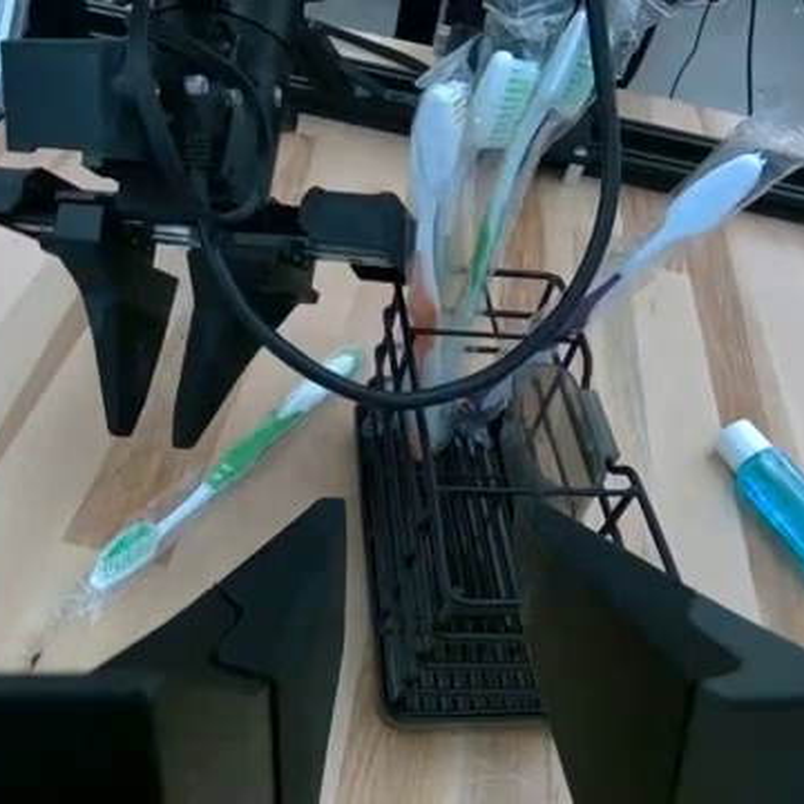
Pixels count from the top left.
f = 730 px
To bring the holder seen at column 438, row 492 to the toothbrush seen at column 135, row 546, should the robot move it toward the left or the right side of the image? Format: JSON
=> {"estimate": "left"}
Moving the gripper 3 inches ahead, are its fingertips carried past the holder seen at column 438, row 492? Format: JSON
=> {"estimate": false}
